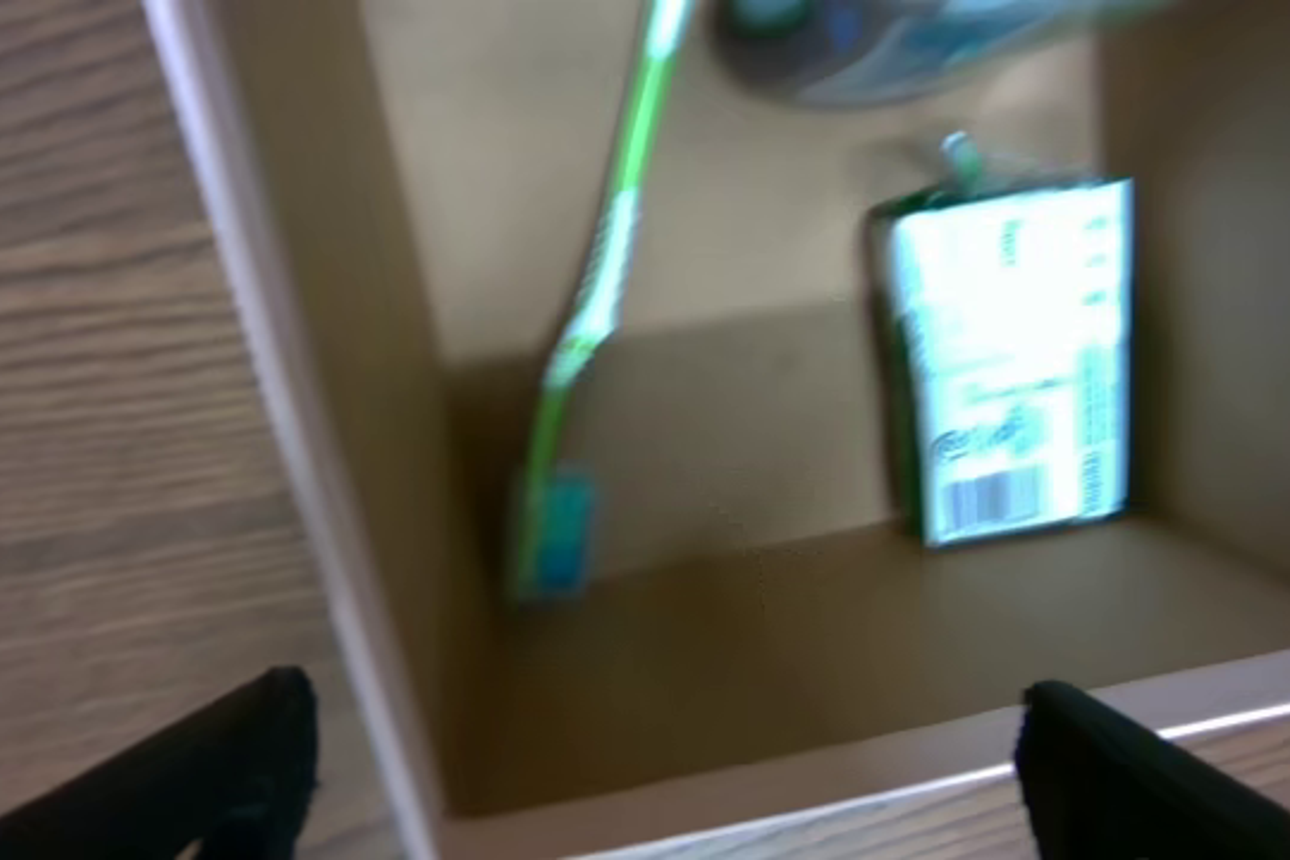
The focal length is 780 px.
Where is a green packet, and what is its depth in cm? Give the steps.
Pixel: (1002, 266)
Edge pixels: (999, 192), (999, 533)
Size in pixels = 533 − 192 = 341 px
True size ≈ 8.8 cm
Distance from the camera = focal length × true size / size in pixels = 780 × 8.8 / 341 = 20.1 cm
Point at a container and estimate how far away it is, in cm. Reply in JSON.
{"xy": [784, 670], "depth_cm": 17.1}
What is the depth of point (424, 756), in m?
0.124
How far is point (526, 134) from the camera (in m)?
0.191
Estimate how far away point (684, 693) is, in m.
0.168
